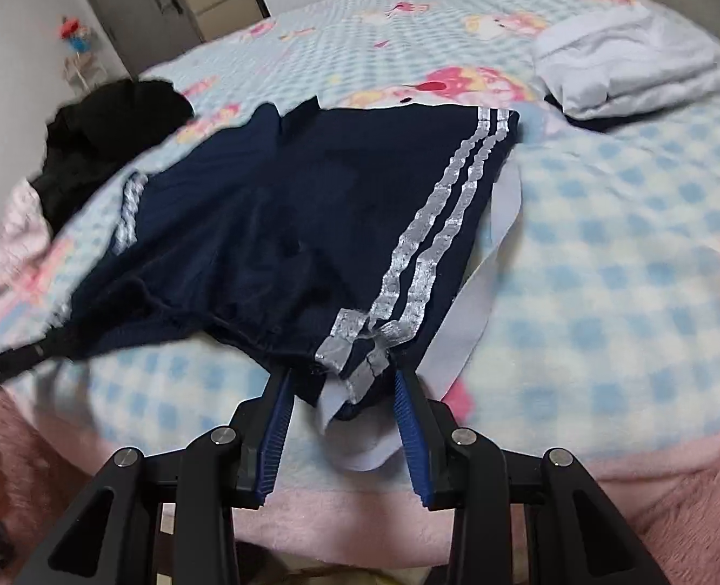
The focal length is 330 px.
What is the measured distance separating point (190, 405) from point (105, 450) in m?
0.086

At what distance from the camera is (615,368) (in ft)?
0.340

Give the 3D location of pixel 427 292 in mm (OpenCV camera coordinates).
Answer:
(28, 0, 139)

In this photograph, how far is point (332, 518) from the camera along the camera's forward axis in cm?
11.5

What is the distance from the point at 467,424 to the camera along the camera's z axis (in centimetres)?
11.6

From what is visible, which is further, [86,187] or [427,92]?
[86,187]

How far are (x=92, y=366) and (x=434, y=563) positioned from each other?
9.89 inches

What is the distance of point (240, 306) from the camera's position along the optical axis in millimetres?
158

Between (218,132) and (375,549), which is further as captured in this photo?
(218,132)

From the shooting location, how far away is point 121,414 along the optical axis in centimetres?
15.7

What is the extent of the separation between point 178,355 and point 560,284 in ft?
0.667

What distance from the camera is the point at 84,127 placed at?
35.1 centimetres

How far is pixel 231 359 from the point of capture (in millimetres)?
158

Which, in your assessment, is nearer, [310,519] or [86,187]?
[310,519]

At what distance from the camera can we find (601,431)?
0.096 m

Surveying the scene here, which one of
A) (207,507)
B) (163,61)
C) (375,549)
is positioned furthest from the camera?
(163,61)

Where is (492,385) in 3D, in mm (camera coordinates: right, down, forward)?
(52, 36, 120)

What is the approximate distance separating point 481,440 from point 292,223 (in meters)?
0.154

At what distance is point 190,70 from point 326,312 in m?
1.114

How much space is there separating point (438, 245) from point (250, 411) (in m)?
0.108

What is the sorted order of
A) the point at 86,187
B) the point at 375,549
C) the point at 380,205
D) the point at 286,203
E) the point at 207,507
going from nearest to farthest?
1. the point at 207,507
2. the point at 375,549
3. the point at 380,205
4. the point at 286,203
5. the point at 86,187

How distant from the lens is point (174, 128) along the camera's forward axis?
444 mm

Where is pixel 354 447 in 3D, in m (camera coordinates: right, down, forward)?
(-0.001, 0.062, 0.124)
